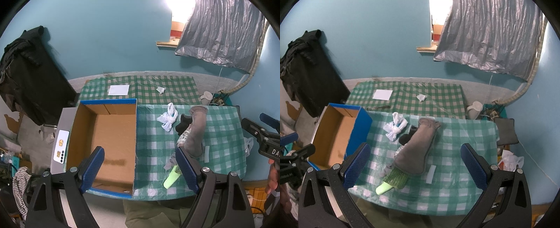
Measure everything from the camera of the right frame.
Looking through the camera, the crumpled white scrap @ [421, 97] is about 36.0 inches away.
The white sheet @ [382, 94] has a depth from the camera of 39.0 inches.
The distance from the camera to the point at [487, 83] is 34.0 inches.
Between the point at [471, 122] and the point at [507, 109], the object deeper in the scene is the point at [507, 109].
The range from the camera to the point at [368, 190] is 11.9 inches.
